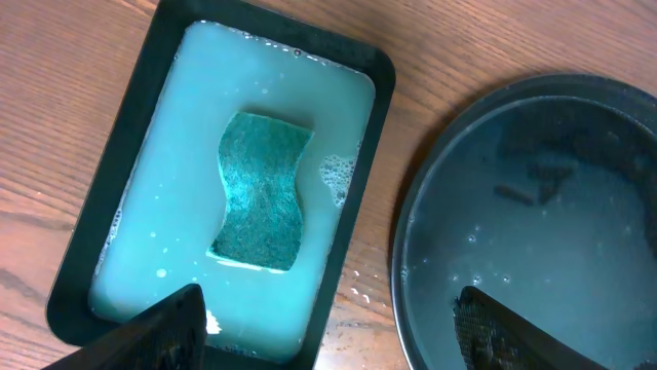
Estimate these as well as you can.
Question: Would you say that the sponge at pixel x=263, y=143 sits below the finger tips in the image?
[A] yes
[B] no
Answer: [B] no

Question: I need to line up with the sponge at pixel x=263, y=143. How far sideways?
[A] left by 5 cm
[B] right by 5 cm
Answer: [A] left by 5 cm

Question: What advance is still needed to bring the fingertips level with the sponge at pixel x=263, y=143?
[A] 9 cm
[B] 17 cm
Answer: [B] 17 cm

